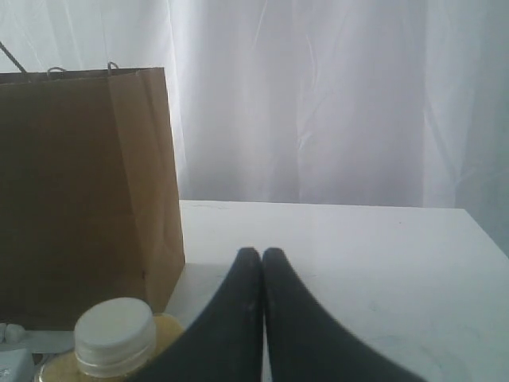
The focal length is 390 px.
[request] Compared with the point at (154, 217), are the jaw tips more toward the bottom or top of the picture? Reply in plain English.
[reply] The jaw tips are nearer the bottom of the picture than the point at (154, 217).
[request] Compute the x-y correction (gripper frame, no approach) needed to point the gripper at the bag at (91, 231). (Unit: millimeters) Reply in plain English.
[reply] The sideways and vertical offset from the gripper's axis to the bag at (91, 231) is 157 mm left and 112 mm down.
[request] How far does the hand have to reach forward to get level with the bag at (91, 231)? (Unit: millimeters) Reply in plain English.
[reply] Counting only the direction the gripper points, the bag is ahead of the jaw tips by 243 mm.
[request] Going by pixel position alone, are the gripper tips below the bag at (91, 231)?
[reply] Yes.
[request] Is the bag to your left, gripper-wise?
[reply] Yes.
